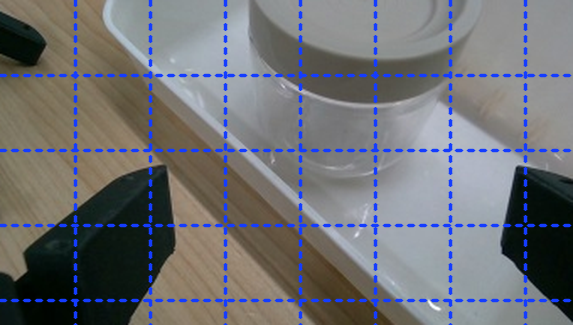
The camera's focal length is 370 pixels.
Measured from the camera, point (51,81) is 22 centimetres away.
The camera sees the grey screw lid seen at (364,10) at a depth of 12 centimetres.
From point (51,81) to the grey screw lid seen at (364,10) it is 19 centimetres.
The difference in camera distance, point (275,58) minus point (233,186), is -7 centimetres.
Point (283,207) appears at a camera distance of 14 centimetres.
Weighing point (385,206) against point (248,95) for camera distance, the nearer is point (385,206).
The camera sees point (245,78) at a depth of 22 centimetres.
